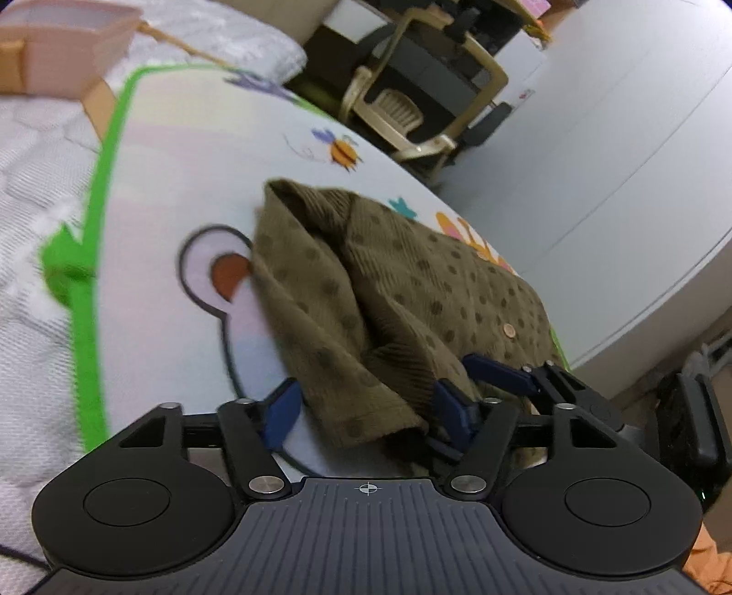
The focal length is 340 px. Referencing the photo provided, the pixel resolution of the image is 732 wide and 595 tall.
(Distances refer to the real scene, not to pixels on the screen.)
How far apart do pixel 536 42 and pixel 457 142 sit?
2.924 ft

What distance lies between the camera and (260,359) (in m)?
0.17

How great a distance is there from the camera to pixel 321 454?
161 mm

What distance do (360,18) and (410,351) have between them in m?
1.37

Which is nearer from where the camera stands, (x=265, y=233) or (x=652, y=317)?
(x=265, y=233)

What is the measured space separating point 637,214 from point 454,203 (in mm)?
859

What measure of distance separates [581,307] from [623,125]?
662 millimetres

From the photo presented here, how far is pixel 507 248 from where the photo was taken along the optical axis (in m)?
1.13

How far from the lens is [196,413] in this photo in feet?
0.44

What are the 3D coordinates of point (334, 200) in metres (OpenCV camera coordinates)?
(-0.025, -0.071, 0.229)

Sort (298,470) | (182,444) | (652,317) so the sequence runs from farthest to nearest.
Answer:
(652,317), (298,470), (182,444)

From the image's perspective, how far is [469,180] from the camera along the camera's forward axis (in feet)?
4.71

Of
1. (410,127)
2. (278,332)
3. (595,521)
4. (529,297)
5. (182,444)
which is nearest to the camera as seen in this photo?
(595,521)

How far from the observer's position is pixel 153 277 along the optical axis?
0.15m

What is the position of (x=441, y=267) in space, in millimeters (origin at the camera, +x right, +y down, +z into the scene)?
(52, -27, 247)

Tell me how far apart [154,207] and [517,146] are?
1.42 m

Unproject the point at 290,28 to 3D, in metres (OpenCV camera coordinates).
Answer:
(-0.288, -0.995, 0.921)

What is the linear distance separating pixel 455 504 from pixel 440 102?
57.40 inches

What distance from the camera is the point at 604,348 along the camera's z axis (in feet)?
2.41

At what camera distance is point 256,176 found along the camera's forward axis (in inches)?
10.02

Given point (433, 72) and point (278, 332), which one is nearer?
point (278, 332)

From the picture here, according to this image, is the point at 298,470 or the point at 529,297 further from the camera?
the point at 529,297

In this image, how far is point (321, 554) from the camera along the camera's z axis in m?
0.04
